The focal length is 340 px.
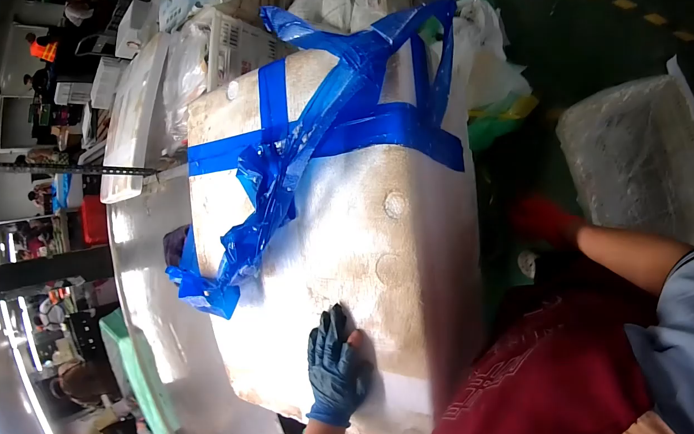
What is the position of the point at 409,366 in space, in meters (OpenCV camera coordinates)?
(0.071, 0.186, 0.391)

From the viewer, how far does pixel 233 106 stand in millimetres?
501

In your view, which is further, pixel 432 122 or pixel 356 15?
pixel 356 15

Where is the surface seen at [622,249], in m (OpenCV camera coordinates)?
(0.322, 0.042, 0.306)

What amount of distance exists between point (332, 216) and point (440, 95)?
0.20 m

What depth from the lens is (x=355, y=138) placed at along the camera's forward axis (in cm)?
39.0

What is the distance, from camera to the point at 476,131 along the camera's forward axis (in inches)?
38.36

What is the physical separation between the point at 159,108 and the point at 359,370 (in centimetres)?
105.4

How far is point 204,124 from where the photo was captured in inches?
21.71

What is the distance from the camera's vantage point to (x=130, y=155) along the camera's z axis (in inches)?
37.31

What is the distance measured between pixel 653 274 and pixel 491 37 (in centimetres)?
100.6

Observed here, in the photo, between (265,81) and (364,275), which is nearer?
(364,275)

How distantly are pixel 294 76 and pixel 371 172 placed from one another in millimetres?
178

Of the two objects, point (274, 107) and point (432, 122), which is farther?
point (274, 107)

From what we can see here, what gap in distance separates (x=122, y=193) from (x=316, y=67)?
0.94 metres

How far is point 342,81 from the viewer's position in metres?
0.36

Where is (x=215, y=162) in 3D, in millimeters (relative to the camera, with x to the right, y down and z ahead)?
(-225, -88, 541)

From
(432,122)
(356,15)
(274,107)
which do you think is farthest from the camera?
(356,15)

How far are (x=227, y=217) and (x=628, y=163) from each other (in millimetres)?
1197

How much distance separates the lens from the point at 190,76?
928 mm

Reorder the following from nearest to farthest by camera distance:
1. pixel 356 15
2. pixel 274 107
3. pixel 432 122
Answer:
pixel 432 122
pixel 274 107
pixel 356 15

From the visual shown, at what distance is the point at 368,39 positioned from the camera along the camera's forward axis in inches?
13.84

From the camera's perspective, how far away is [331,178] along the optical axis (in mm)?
417
